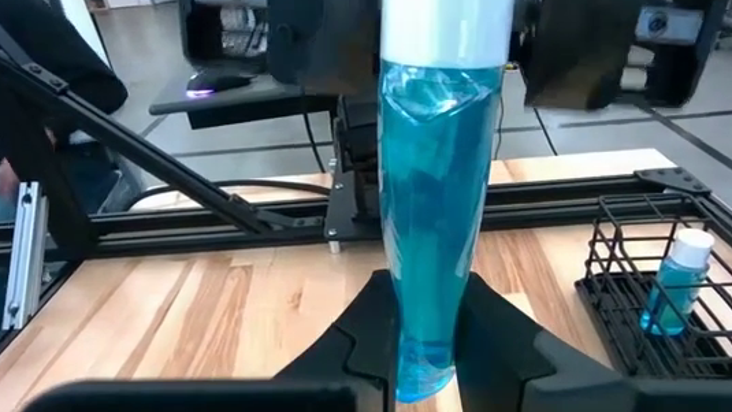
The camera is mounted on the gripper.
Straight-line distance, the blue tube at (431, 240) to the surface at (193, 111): 854 millimetres.
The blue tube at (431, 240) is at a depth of 82 millimetres.
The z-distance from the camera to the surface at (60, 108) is 444 millimetres.
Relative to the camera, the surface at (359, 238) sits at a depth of 496 millimetres.
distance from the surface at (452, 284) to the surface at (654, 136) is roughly 3200 millimetres
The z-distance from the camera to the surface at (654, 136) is 2694 millimetres.
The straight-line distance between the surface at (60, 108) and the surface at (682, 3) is 506 millimetres.
